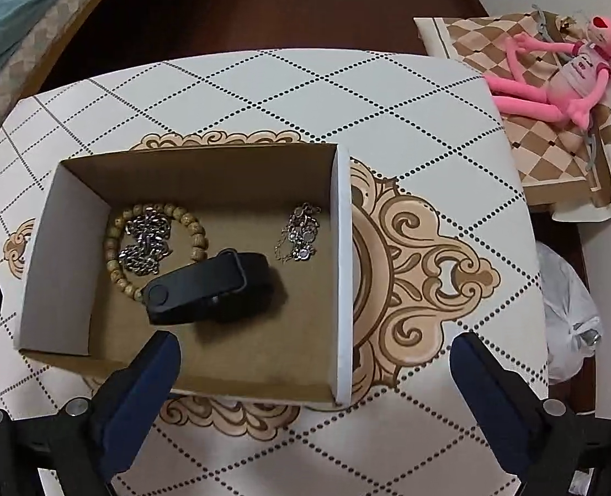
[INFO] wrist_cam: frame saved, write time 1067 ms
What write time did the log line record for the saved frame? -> The log recorded a write time of 1067 ms.
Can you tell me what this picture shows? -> A gripper's two dark fingers reach over a patterned tablecloth where an open box holds a beaded bracelet, silver-coloured chains and a black wristband, with a pink toy off to the side.
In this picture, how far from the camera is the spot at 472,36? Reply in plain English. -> I'd say 55.9 cm.
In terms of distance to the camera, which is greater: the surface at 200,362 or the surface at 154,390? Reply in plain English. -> The surface at 200,362 is more distant.
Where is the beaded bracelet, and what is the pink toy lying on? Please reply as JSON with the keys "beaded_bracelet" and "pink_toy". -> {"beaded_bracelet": "in the open cardboard box", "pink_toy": "on a brown and cream checked surface"}
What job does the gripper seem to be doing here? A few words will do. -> Sorting or picking up small accessories
